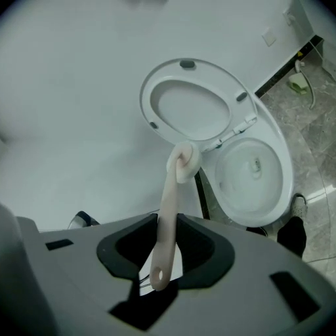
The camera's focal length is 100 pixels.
further back: the spot at (214, 117) or the bowl at (251, 172) = bowl at (251, 172)
Euclidean the spot at (161, 170)–the bowl at (251, 172) (mm) = 757
depth of the beige toilet brush at (164, 226) (mm) = 101
camera-nearest of the spot at (127, 93) and the spot at (173, 131) = spot at (173, 131)
front-most of the spot at (144, 92), the spot at (165, 172) = spot at (144, 92)
depth of the spot at (114, 118) (mm) = 640
